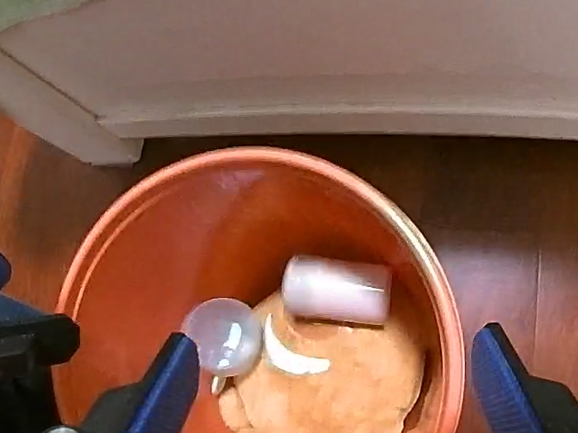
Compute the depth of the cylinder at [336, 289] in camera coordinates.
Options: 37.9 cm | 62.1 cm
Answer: 37.9 cm
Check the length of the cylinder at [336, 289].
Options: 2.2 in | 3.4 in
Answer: 3.4 in
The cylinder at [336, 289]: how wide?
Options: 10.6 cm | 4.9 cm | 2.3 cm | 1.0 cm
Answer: 4.9 cm
